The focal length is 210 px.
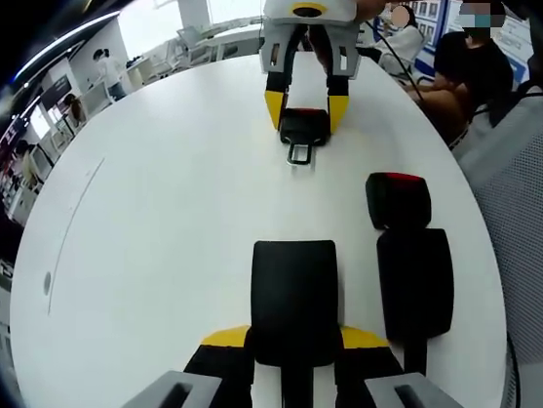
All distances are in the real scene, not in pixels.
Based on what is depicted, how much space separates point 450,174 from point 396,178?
122 mm

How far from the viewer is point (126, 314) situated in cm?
13.2

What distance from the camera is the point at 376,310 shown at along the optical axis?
0.382ft

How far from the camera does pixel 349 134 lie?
222 mm

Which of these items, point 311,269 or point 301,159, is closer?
point 311,269

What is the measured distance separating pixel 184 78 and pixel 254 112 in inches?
13.96

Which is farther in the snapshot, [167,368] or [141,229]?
[141,229]

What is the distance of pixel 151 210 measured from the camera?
0.192 metres

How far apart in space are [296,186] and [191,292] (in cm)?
12.5

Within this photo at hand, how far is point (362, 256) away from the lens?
0.463 feet

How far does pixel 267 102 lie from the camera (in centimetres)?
21.6

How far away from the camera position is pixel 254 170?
20.1 cm

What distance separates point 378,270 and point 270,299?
0.086 metres

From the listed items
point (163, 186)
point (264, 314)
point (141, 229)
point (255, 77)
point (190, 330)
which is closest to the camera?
point (264, 314)

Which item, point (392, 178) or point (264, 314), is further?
point (392, 178)

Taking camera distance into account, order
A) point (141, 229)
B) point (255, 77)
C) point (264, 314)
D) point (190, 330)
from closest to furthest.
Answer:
point (264, 314) < point (190, 330) < point (141, 229) < point (255, 77)

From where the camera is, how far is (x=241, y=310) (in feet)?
0.425

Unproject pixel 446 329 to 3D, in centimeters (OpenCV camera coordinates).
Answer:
(11.5, 8.0, 8.0)

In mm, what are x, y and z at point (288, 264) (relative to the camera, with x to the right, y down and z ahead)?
(9, 34, 112)

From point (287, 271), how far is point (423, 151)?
0.225 m

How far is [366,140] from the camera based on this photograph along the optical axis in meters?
0.214

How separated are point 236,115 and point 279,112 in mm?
78

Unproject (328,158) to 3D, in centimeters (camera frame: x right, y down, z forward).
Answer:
(5.6, -4.7, 20.1)
